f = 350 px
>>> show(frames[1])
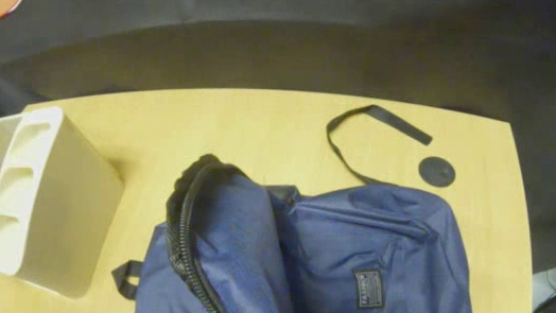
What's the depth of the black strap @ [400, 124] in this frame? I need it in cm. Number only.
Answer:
53.4
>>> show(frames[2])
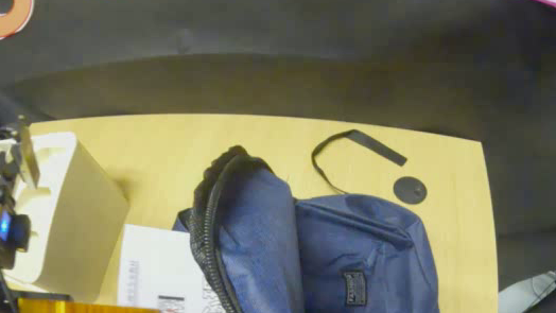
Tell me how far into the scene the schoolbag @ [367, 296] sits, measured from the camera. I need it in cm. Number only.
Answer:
37.7
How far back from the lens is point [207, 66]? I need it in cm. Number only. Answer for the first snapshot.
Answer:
59.8
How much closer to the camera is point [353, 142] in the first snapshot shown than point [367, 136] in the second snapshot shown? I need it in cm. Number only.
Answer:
9.9
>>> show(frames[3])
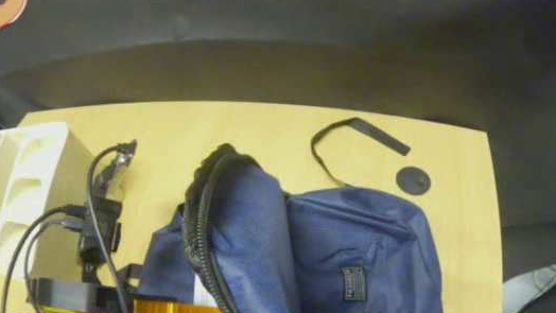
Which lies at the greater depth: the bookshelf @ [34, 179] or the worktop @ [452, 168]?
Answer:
worktop
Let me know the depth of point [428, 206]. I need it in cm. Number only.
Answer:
47.7
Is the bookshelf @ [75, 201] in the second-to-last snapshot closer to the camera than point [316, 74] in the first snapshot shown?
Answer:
yes
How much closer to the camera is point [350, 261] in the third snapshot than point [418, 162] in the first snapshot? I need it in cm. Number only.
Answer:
8.8
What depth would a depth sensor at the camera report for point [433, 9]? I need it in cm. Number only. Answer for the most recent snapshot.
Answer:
37.1
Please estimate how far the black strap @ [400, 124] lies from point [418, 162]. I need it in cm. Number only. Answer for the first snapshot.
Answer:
8.6
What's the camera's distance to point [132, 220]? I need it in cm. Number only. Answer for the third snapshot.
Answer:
53.2
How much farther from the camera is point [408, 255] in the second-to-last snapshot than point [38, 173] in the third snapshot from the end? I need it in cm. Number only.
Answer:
5.9
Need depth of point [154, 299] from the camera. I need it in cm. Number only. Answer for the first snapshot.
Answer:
37.9
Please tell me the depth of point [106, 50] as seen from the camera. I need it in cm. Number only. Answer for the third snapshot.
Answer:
59.3
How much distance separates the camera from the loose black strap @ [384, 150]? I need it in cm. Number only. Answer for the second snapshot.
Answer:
59.3
